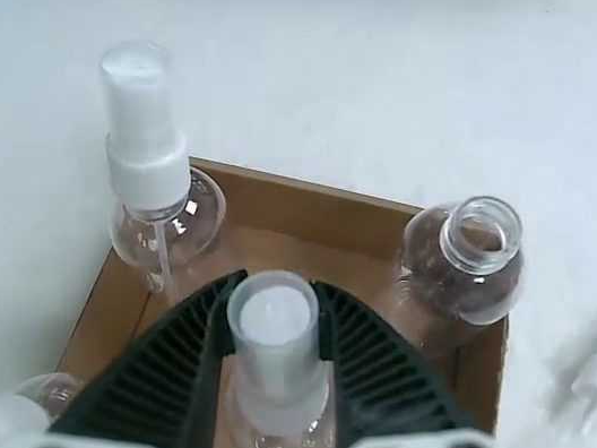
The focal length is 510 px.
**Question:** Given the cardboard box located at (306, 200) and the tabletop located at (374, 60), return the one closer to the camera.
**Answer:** The cardboard box sits closer.

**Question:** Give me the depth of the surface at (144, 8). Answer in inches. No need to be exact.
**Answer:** Close to 14 inches.

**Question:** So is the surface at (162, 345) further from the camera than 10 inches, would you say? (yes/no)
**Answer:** No.

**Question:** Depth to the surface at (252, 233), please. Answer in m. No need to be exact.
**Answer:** The camera is 0.27 meters from the surface at (252, 233).

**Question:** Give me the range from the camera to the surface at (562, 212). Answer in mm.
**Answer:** Close to 274 millimeters.

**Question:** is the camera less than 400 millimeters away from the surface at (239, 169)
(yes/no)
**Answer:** Yes.

